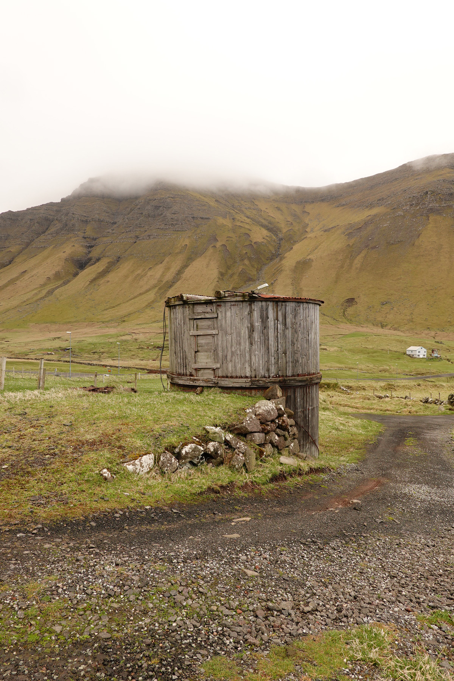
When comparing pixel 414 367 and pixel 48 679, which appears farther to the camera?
pixel 414 367

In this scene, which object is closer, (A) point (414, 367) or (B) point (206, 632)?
(B) point (206, 632)

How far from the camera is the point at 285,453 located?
13.2 meters

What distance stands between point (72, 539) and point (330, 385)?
46462 mm

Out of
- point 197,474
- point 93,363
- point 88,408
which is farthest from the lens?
point 93,363

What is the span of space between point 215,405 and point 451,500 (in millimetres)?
8702

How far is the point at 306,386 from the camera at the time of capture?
1580 cm

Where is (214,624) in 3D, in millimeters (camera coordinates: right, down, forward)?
(-183, 4216, 5289)

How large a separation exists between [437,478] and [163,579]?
12.9m

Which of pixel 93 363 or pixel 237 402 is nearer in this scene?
pixel 237 402

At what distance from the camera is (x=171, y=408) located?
13.3 metres

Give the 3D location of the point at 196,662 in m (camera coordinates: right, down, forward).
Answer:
(-0.40, 4.15, 4.58)

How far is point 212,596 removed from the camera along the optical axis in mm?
5891

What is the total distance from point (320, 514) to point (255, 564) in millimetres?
3445

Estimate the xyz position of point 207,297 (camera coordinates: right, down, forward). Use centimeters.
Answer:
(-82, -184, 1534)

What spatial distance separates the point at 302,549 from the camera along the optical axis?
7676 millimetres

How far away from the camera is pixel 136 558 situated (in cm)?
663

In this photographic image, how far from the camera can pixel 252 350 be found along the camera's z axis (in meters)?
14.6

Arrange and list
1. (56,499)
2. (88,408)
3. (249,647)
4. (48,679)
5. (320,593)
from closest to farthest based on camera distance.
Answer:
(48,679) < (249,647) < (320,593) < (56,499) < (88,408)

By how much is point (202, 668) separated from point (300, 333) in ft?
40.6

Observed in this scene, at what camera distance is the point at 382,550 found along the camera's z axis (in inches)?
319

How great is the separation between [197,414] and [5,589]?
7.76 m

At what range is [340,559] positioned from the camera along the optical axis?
7461 millimetres
